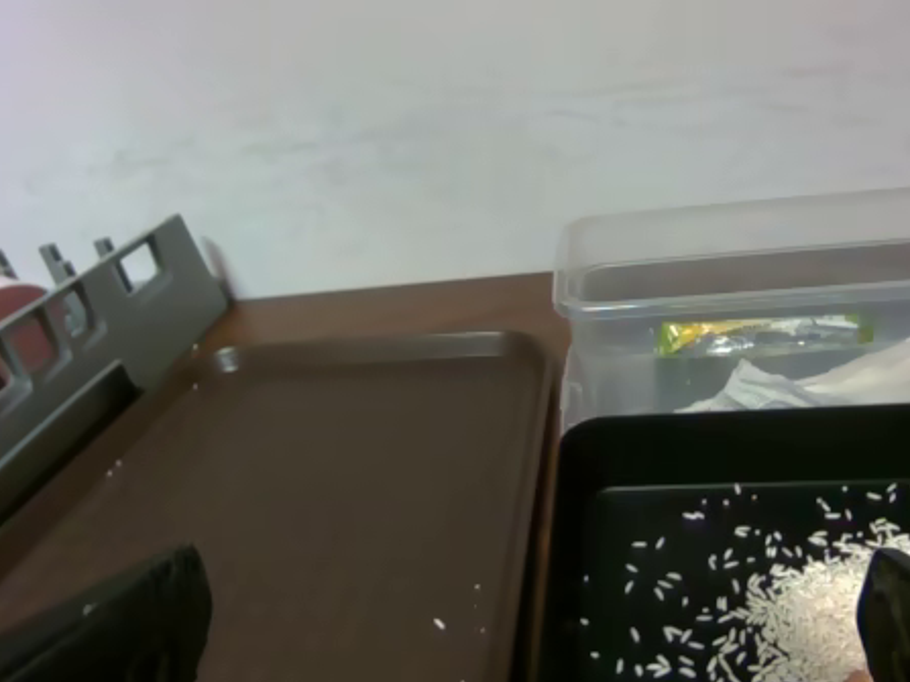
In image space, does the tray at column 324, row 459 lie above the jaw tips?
yes

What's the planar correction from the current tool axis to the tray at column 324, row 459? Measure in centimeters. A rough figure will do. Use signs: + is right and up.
-13, -15

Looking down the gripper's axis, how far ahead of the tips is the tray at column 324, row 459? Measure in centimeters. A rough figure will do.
28

